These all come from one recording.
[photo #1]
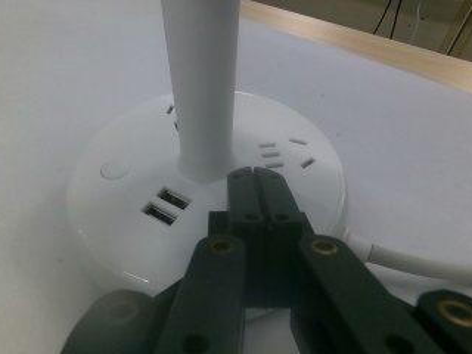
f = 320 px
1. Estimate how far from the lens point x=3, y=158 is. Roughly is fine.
~7 inches.
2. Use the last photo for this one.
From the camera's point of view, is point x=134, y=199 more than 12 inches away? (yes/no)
No.
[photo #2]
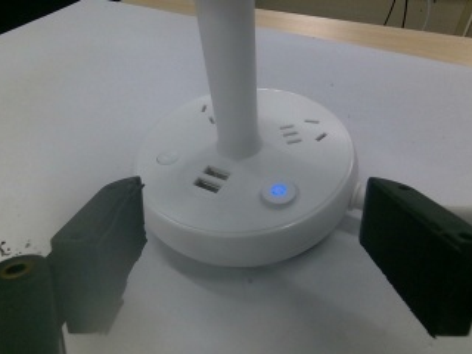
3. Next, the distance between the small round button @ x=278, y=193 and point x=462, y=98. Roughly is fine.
~7 inches.
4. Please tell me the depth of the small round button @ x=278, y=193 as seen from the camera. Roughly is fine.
~5 inches.
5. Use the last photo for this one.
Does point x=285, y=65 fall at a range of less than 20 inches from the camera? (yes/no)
Yes.
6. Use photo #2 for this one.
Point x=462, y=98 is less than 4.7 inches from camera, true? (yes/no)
No.
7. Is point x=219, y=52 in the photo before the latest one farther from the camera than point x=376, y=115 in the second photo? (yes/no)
No.
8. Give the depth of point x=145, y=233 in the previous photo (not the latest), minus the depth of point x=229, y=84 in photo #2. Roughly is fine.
-1 inch.
